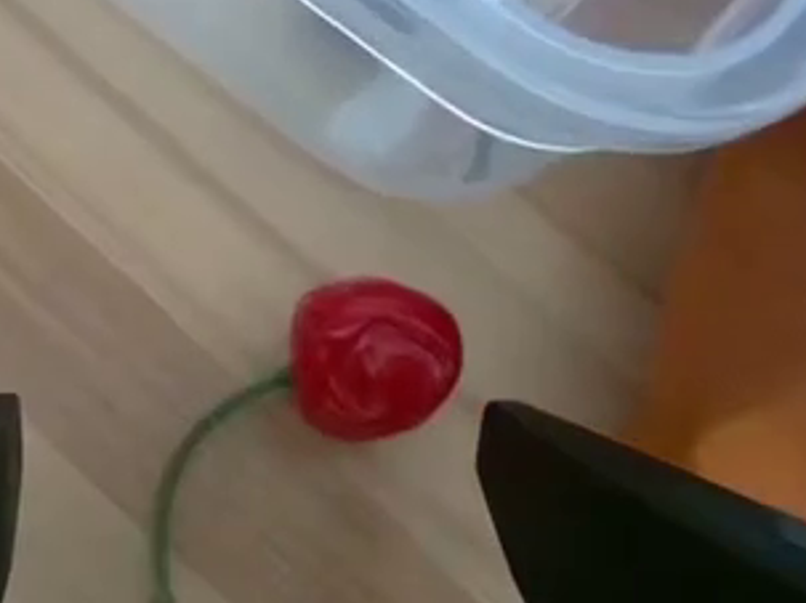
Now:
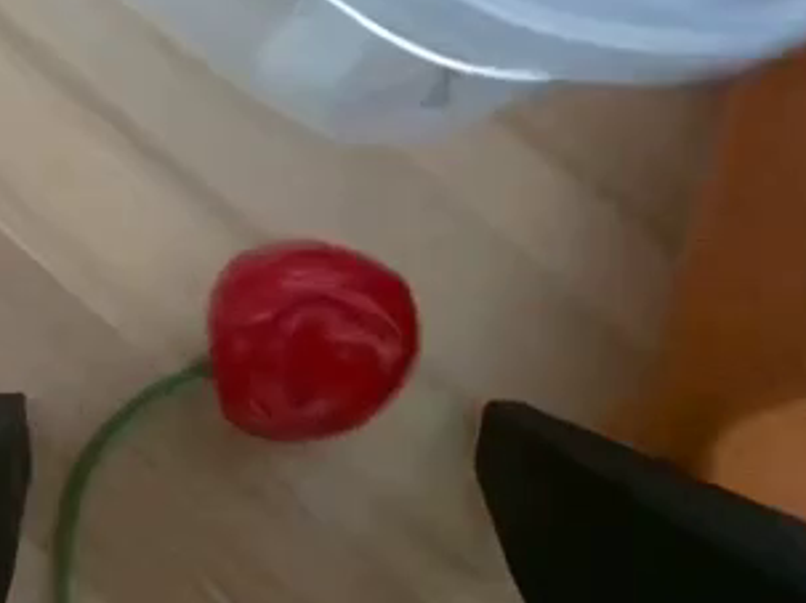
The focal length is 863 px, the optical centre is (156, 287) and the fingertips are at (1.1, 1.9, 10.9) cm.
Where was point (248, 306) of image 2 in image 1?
[328, 325]
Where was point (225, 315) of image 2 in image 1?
[309, 331]
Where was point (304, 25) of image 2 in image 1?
[367, 97]
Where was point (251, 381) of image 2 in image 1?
[329, 387]
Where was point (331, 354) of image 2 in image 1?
[395, 366]
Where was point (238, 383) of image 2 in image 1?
[316, 389]
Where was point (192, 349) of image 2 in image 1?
[268, 362]
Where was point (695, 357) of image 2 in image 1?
[682, 373]
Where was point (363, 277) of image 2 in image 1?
[418, 306]
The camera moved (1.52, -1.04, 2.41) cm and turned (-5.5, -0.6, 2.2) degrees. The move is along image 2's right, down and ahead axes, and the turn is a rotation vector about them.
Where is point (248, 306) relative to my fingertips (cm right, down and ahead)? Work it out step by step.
Same point in image 1: (328, 325)
Lens distortion: small
Corrected for the turn = (328, 325) rotated by (5.5, 0.6, -2.2) degrees = (337, 235)
Shift in x = 337 − 248 = 89 px
Pixels from centre = 337 − 156 = 181 px
Depth = (focal length × move right − pixels from centre × move ahead) / shift = (863 × 1.52 − 181 × 2.41) / 89 = (1311.76 − 436.21) / 89 = 875.55 / 89 = 9.8 cm
Right of the camera = (x − centre x) × depth / focal length = (248 − 156) × 9.8 / 863 = 1.0 cm
Down from the camera = (y − centre y) × depth / focal length = (306 − 287) × 9.8 / 863 = 0.2 cm
Offset = (right, down, depth) − fingertips = (1.0, 0.2, 9.8) − (1.1, 1.9, 10.9) = (-0.1, -1.7, -1.1) cm
Between the fingers? no
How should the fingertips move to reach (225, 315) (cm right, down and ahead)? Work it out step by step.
Same point in image 1: (309, 331)
Lens distortion: small
Corrected for the turn = (309, 331) rotated by (5.5, 0.6, -2.2) degrees = (318, 242)
Shift in x = 318 − 225 = 93 px
Pixels from centre = 318 − 156 = 162 px
Depth = (focal length × move right − pixels from centre × move ahead) / shift = (863 × 1.52 − 162 × 2.41) / 93 = (1311.76 − 390.42) / 93 = 921.34 / 93 = 9.9 cm
Right of the camera = (x − centre x) × depth / focal length = (225 − 156) × 9.9 / 863 = 0.8 cm
Down from the camera = (y − centre y) × depth / focal length = (315 − 287) × 9.9 / 863 = 0.3 cm
Offset = (right, down, depth) − fingertips = (0.8, 0.3, 9.9) − (1.1, 1.9, 10.9) = (-0.3, -1.6, -1.0) cm
Between the fingers? maybe
